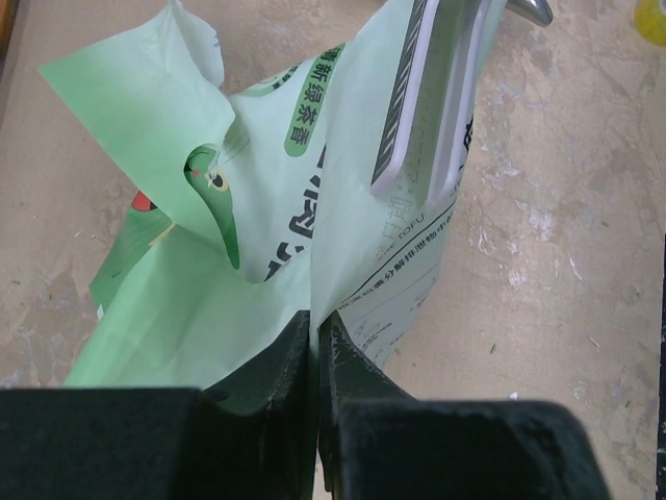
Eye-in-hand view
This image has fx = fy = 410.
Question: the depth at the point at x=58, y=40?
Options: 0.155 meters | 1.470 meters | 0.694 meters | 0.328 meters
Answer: 0.328 meters

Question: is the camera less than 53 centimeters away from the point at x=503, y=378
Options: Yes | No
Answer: Yes

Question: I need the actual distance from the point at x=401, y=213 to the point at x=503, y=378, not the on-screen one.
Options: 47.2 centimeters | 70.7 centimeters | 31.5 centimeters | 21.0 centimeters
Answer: 21.0 centimeters

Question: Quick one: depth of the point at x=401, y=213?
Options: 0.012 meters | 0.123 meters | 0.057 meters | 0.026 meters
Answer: 0.123 meters

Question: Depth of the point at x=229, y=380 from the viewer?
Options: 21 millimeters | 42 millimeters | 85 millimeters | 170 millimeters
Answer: 85 millimeters

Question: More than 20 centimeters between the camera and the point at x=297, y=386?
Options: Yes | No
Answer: No

